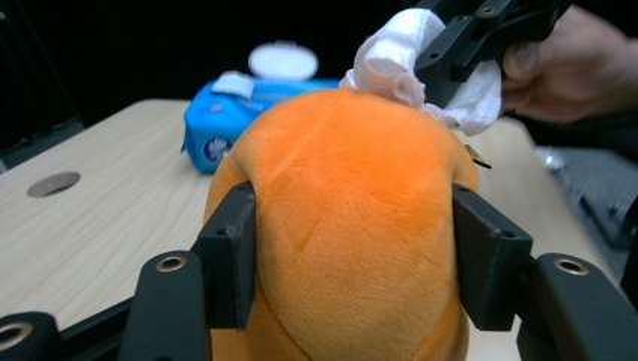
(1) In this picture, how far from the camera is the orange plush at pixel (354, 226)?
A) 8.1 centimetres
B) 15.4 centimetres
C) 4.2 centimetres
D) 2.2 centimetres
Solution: A
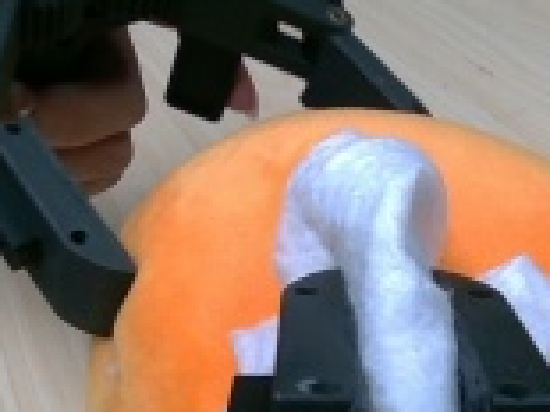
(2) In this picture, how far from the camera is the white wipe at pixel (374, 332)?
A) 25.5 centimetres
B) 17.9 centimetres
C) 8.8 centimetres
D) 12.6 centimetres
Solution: C
